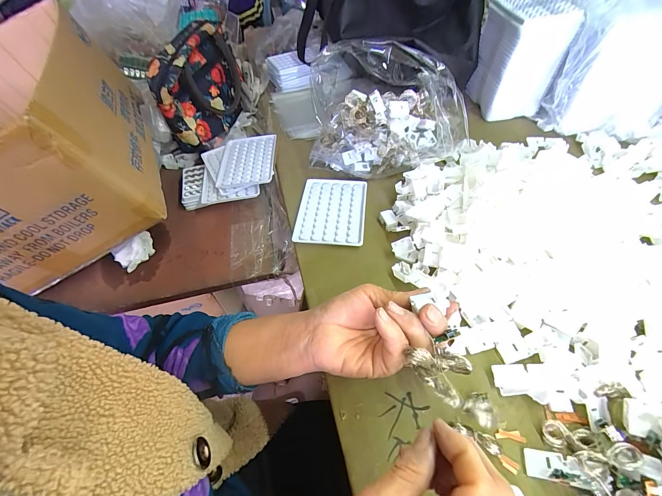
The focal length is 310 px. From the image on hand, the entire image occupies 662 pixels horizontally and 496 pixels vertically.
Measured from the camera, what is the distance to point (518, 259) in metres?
0.33

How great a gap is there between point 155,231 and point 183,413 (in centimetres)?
32.0

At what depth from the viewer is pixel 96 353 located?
0.21 m

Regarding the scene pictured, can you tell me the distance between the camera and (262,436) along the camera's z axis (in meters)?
0.40

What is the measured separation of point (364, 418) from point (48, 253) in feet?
1.37

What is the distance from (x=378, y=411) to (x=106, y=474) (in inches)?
8.14

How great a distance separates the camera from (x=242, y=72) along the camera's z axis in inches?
26.31

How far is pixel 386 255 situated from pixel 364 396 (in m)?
0.17

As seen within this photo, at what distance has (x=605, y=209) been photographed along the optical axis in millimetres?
396

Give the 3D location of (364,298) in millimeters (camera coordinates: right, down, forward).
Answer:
(30, 45, 272)

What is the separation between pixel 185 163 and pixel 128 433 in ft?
1.68

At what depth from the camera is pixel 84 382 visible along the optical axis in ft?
0.67

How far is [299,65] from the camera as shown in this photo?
65.2cm

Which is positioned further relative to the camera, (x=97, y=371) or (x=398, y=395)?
(x=398, y=395)

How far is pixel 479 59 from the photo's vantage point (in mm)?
574

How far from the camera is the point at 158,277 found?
1.444 feet

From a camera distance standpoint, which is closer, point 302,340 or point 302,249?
point 302,340

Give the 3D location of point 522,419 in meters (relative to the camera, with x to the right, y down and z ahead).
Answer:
(0.172, 0.154, 0.275)

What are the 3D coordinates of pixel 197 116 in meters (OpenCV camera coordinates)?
(-0.242, -0.239, 0.556)

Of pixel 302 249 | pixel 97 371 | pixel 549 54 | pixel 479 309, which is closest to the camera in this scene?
pixel 97 371

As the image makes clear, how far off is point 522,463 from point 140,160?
0.54 metres

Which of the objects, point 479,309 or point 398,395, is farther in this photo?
point 479,309

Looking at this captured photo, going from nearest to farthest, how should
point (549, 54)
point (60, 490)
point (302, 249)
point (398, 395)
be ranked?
point (60, 490) → point (398, 395) → point (302, 249) → point (549, 54)
